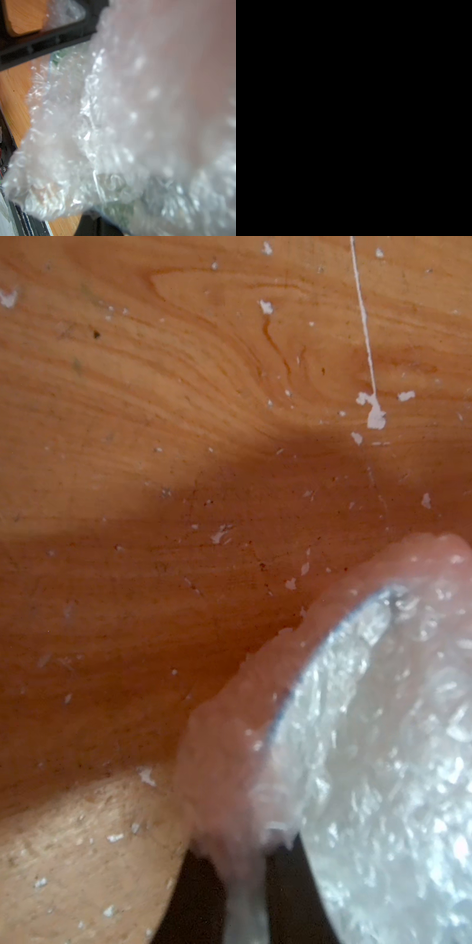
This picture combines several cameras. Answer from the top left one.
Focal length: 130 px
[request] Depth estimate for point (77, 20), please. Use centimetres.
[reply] Roughly 6.2 centimetres.
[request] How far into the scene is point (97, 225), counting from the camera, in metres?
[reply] Roughly 0.062 metres.
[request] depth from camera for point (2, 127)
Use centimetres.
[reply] Roughly 27.5 centimetres.
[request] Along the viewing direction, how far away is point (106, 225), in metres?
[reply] Roughly 0.060 metres.
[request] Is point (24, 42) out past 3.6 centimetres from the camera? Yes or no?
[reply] Yes.
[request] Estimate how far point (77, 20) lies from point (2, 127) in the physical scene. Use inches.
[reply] Roughly 13.3 inches.
